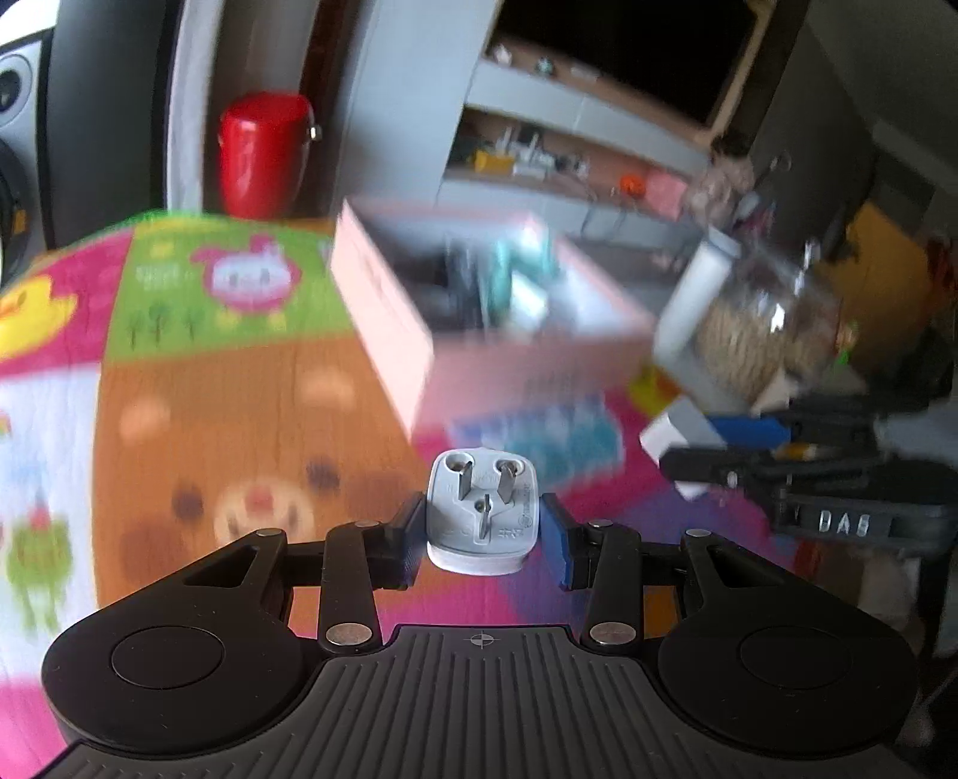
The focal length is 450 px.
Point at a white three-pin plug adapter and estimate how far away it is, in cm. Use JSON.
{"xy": [484, 493], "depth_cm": 13.8}
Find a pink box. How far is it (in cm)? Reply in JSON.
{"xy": [437, 380], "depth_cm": 24.3}
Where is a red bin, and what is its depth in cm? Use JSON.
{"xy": [267, 130], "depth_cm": 86.1}
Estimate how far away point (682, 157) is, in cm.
218.4
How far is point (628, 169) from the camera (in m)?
2.405
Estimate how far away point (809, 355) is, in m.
0.608
